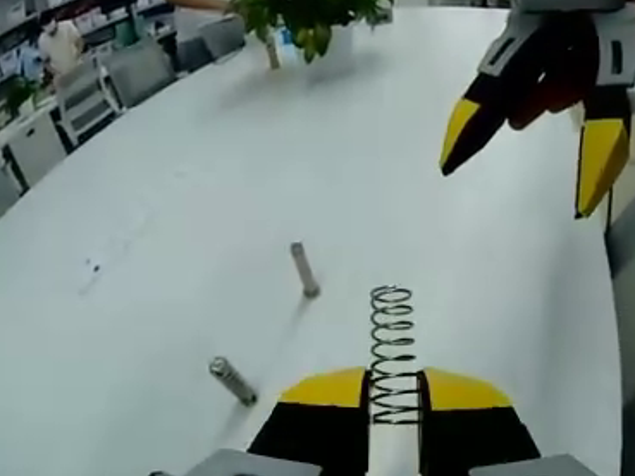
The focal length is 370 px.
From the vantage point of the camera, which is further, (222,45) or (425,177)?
(222,45)

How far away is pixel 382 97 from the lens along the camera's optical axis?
0.642 metres

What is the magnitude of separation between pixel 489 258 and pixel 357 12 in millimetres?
643

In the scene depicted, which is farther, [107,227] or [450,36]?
[450,36]

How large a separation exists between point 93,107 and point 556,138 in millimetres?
3064

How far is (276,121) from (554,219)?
50.0 cm

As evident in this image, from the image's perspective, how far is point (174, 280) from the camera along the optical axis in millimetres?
385

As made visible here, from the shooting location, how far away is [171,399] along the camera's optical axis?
10.87 inches

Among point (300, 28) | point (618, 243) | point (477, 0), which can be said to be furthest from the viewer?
point (477, 0)

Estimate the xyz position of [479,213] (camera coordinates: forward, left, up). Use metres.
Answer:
(0.356, -0.169, 0.024)

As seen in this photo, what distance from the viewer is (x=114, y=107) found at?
2.551 m

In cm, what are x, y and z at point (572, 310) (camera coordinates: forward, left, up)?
(24.5, -20.6, -6.6)

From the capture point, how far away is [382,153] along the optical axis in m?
0.484

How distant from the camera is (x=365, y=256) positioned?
0.350 metres

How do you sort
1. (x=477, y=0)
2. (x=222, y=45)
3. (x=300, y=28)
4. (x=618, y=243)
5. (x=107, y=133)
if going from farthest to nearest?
(x=477, y=0)
(x=222, y=45)
(x=107, y=133)
(x=300, y=28)
(x=618, y=243)

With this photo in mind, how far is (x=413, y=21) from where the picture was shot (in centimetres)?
123.1

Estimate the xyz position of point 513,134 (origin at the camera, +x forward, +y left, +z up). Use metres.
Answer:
(0.457, -0.281, 0.149)

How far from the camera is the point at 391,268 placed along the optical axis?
13.02 inches

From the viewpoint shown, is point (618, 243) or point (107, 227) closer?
point (618, 243)

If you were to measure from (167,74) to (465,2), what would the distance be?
2.680 metres

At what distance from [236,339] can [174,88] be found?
103.6cm

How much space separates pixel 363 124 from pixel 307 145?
0.329 feet

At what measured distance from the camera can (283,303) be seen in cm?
33.0
